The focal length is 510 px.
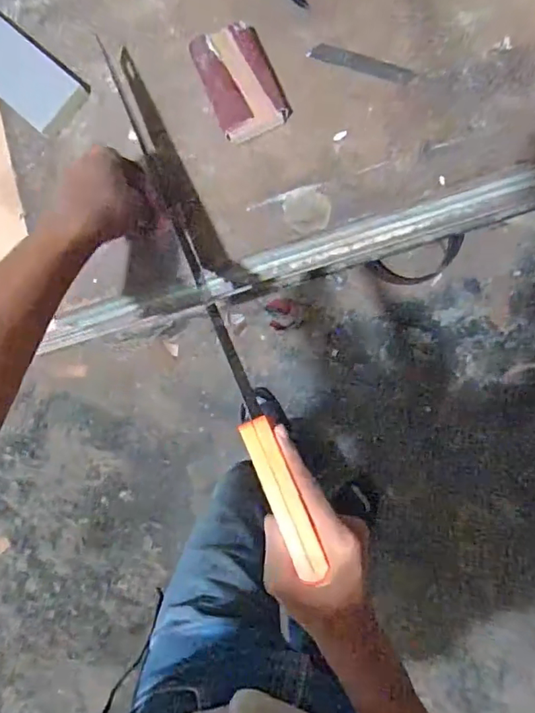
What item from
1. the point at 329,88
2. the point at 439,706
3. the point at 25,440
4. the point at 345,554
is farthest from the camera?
the point at 25,440

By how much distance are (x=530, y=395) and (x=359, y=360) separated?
17.04 inches

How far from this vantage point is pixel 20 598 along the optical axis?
4.613 feet

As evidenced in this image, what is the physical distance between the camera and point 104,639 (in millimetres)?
1369

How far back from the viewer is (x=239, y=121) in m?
0.494

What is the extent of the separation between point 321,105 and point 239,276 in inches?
7.29

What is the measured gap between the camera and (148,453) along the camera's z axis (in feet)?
4.567

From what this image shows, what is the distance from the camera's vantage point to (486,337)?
130.3 centimetres

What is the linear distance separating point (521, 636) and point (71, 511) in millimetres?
1183

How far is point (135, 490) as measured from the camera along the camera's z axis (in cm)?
140.0

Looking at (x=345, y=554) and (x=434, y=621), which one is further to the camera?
(x=434, y=621)

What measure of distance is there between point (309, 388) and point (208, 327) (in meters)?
0.309

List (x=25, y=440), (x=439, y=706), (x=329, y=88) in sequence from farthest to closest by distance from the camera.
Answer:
(x=25, y=440) → (x=439, y=706) → (x=329, y=88)

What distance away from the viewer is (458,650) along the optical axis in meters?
1.251

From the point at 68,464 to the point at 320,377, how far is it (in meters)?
0.730

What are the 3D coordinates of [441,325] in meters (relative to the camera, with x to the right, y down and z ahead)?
(0.437, -0.077, 1.294)

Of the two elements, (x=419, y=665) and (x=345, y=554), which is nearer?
(x=345, y=554)

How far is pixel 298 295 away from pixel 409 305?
0.277 m

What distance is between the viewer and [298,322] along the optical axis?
4.337 ft

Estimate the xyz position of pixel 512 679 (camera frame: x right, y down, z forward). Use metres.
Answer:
(0.586, 0.772, 1.229)

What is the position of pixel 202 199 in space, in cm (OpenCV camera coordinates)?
(-6.4, -15.4, 50.6)

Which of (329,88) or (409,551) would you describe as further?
(409,551)

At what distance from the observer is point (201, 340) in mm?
1351
